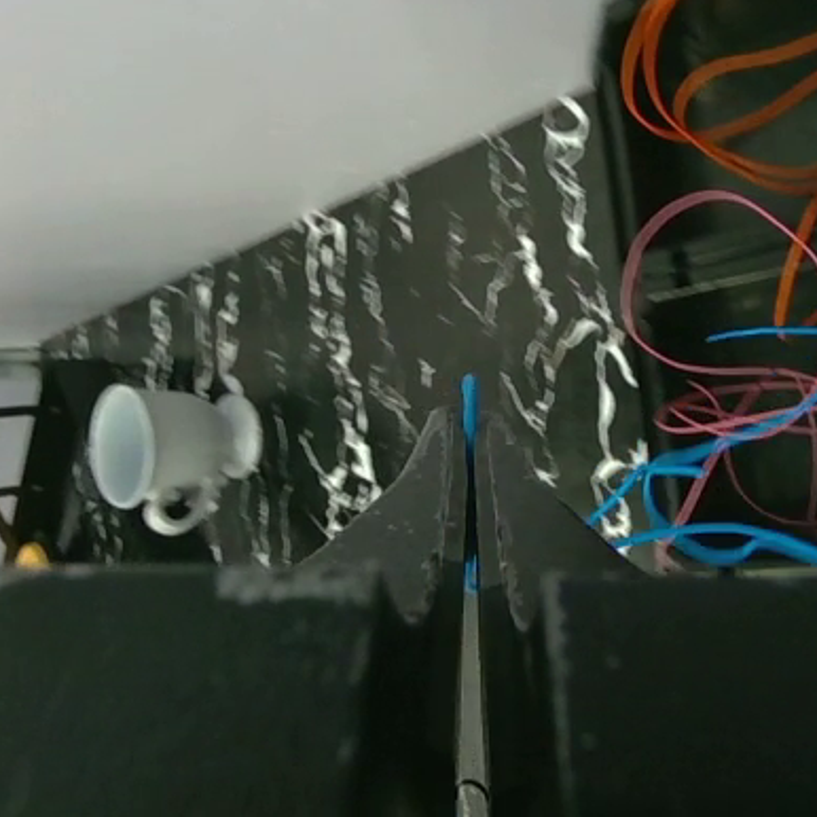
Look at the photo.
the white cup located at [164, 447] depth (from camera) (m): 0.563
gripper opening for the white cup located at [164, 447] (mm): 119
